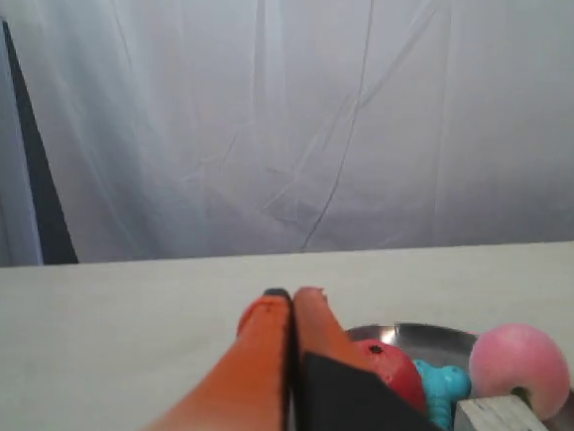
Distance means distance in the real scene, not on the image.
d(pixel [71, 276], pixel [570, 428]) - 57 cm
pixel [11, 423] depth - 42 cm
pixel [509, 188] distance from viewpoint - 88 cm
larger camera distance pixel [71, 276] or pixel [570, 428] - pixel [71, 276]
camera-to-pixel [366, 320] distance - 56 cm
